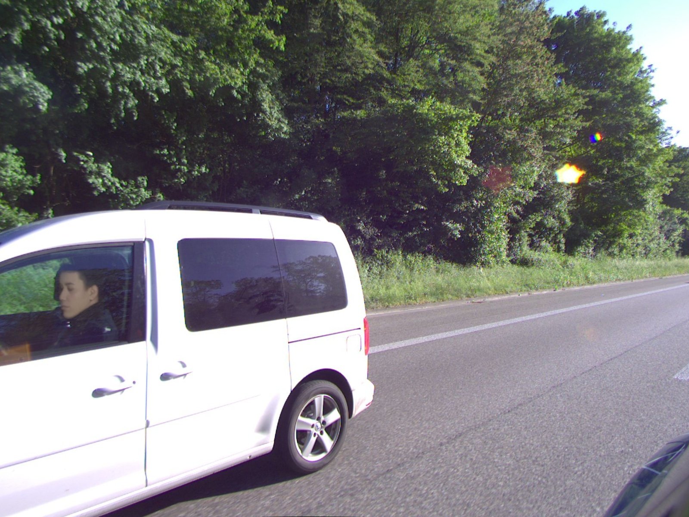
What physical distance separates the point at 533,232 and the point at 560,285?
9.14 m

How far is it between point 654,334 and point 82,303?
32.7ft

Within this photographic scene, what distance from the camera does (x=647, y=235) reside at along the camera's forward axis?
153 ft

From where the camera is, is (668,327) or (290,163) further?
(290,163)

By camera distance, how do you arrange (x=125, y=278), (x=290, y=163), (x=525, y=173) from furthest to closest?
(x=525, y=173) → (x=290, y=163) → (x=125, y=278)

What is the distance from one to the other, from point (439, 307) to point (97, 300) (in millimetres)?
11056

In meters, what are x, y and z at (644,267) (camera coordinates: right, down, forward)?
(21.58, 0.62, 32.75)

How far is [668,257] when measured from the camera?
47.0 metres

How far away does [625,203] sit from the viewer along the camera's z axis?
115 feet

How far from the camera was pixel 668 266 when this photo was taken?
38028 millimetres

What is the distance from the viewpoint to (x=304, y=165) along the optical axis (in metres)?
13.8

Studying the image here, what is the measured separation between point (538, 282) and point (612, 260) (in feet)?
55.5

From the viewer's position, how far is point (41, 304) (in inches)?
128

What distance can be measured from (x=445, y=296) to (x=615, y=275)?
18.2 meters

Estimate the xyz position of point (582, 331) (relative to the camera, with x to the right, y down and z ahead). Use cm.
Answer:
(473, 139, 896)

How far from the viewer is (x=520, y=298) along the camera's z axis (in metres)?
15.3

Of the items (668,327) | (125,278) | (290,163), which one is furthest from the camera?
(290,163)

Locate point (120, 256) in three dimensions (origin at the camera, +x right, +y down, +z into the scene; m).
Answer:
(-1.19, -0.01, 2.19)

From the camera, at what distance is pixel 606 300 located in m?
15.1

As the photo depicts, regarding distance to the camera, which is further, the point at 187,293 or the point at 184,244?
the point at 187,293

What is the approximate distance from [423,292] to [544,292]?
6.78 metres

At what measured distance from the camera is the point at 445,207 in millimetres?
20265
